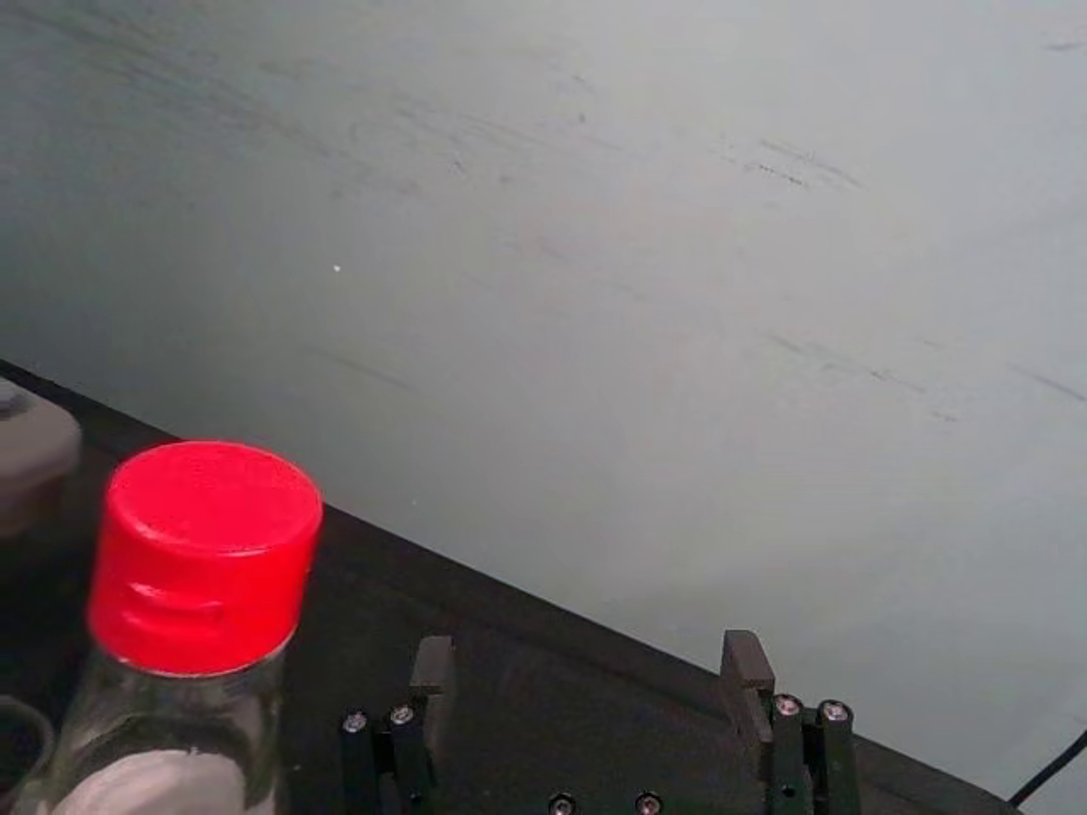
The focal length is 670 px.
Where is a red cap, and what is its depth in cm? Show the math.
Location: (209, 527)
Edges: (186, 673), (224, 444)
Span in pixels = √((224 - 186)² + (673 - 444)²) = 232 px
Real span ≈ 3.4 cm
Distance = focal length · real span / span in pixels = 670 · 3.4 / 232 = 9.8 cm
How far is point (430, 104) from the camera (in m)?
0.58
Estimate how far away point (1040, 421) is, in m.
0.55
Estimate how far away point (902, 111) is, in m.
0.50
